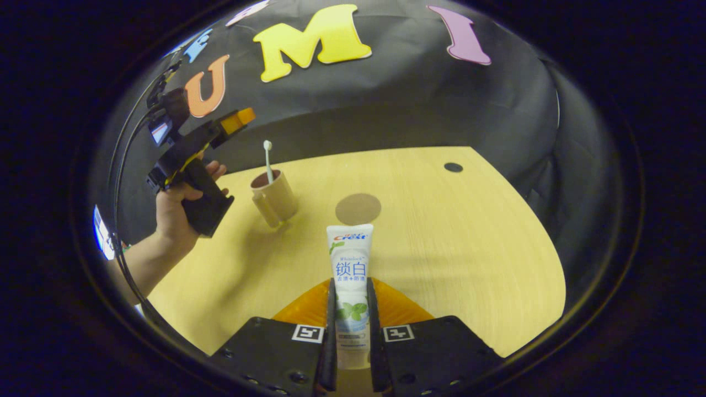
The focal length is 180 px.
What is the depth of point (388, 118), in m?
0.47
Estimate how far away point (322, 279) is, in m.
0.27
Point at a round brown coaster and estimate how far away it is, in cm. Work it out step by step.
Position in the image: (357, 209)
Endpoints: (335, 212), (381, 205)
Apparent size = √((381 - 335)² + (212 - 205)²) = 47 px
True size ≈ 9.8 cm
Depth = focal length · true size / apparent size = 180 · 9.8 / 47 = 37.5 cm
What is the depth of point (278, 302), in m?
0.24
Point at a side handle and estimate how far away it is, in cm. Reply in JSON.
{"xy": [267, 210], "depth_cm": 34.2}
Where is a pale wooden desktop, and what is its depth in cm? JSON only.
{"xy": [452, 248], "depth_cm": 26.5}
